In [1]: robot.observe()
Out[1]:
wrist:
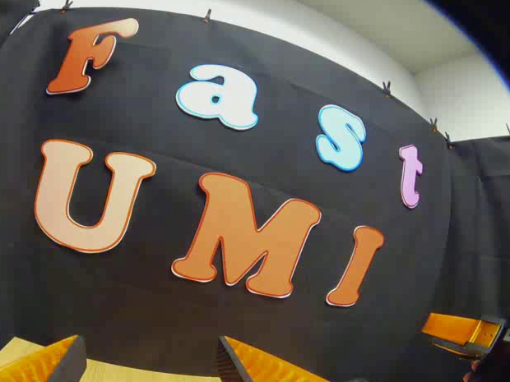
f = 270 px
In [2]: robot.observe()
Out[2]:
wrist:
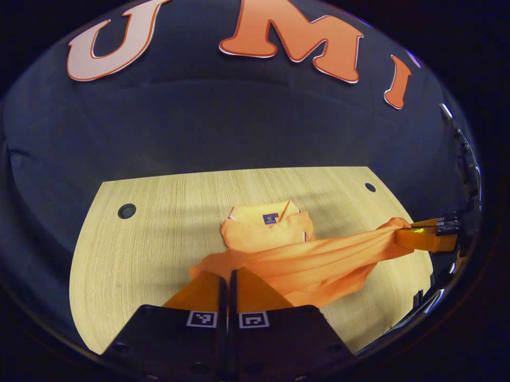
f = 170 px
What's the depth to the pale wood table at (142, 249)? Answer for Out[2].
Around 0.319 meters
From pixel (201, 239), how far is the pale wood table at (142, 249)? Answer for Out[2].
Around 0.153 meters
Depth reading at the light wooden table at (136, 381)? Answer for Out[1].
Around 0.486 meters
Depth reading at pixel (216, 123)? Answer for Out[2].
Around 0.347 meters
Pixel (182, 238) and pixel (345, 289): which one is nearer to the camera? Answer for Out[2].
Pixel (345, 289)
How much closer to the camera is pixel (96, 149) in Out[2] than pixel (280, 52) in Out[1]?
0.484 meters
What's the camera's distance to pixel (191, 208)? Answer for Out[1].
Around 0.666 meters
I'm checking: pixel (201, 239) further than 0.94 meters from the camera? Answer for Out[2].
No
